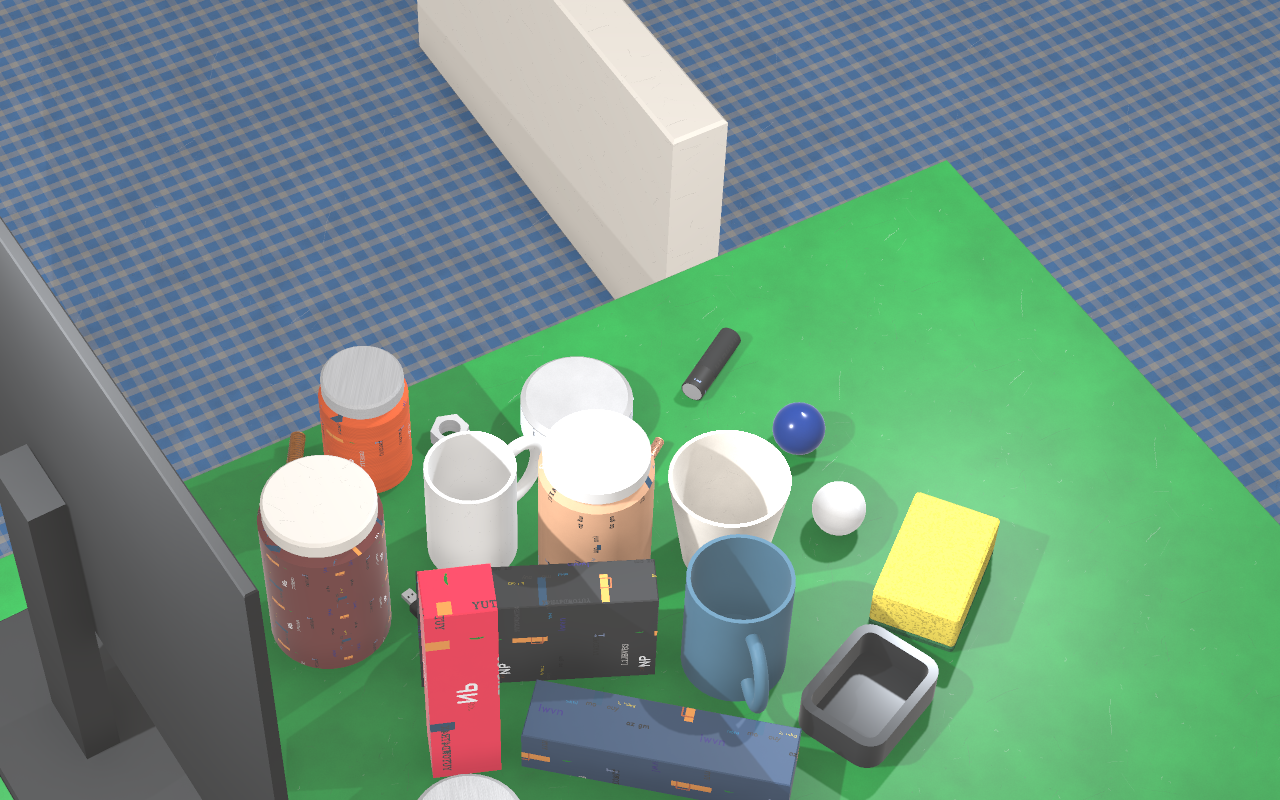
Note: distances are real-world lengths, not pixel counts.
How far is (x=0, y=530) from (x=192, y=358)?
1.092 feet

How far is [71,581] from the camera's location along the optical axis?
1663 mm

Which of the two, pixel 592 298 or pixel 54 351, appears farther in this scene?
pixel 592 298

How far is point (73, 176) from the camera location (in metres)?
3.476

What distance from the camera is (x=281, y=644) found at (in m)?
1.867

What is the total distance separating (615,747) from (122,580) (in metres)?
0.389

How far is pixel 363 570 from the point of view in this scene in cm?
179.4

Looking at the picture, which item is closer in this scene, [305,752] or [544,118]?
[305,752]

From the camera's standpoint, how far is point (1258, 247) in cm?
345.5

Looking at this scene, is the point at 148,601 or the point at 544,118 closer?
the point at 148,601

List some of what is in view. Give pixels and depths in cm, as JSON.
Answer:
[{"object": "battery", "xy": [711, 363], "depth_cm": 203.8}, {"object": "box", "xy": [657, 745], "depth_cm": 179.1}]

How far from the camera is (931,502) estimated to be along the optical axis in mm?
1929

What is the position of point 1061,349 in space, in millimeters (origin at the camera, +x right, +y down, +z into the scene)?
(331, -40, 2081)

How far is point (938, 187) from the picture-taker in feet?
7.184

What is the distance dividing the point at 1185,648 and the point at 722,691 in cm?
33.8

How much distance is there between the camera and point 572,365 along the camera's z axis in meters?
2.010

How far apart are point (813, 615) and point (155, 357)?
1565mm

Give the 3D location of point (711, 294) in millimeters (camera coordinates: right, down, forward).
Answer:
(57, -84, 2107)
